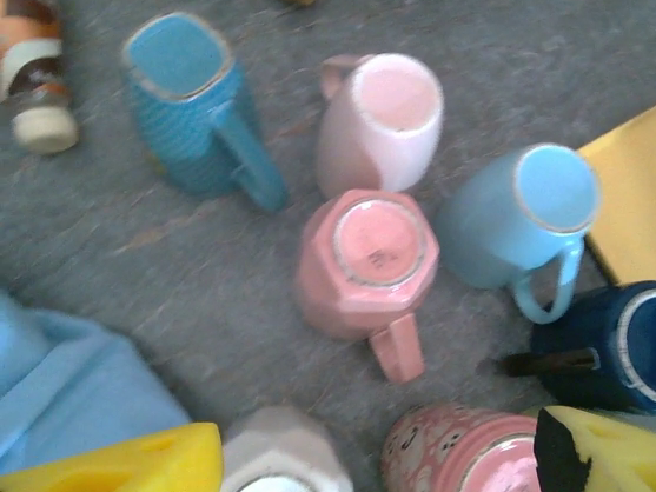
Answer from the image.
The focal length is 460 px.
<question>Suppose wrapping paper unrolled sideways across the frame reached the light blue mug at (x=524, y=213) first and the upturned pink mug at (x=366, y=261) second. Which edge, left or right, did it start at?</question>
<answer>right</answer>
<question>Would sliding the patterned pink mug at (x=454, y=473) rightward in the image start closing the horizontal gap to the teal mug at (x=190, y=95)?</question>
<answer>no</answer>
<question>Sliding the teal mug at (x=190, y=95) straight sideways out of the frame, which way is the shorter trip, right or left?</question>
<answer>left</answer>
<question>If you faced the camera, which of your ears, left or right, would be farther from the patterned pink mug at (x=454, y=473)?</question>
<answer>right</answer>
